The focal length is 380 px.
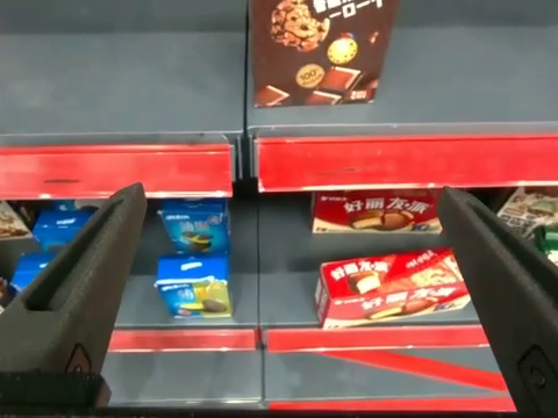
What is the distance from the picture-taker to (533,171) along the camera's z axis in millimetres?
310

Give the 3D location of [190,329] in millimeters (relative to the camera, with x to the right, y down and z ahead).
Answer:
(-140, 189, 591)

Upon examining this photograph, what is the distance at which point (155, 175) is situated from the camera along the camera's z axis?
0.951 feet

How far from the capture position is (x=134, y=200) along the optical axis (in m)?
0.109

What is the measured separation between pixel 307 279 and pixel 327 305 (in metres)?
0.103

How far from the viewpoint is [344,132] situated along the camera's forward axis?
29.1 centimetres

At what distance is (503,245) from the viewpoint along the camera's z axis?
0.096 m

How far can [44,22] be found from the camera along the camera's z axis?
13.75 inches

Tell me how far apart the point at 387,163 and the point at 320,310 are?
357 mm

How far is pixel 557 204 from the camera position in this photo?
54.8cm

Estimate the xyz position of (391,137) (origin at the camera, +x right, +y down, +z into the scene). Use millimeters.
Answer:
(87, -56, 295)

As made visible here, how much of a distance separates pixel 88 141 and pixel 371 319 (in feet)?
1.617

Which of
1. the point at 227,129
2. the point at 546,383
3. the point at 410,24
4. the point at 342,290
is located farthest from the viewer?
the point at 342,290

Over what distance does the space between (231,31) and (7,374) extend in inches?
13.63

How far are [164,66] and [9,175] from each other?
15.1 cm

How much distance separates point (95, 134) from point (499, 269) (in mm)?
273

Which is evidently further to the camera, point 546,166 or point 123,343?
point 123,343

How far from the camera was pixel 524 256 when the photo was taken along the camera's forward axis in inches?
3.59

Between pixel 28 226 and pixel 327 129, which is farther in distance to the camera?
pixel 28 226

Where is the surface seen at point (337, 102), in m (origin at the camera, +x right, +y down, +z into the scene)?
(0.046, -0.085, 0.298)

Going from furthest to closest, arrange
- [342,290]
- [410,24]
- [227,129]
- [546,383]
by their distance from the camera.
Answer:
[342,290] → [410,24] → [227,129] → [546,383]

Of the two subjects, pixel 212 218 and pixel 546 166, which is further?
pixel 212 218

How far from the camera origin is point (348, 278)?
551mm
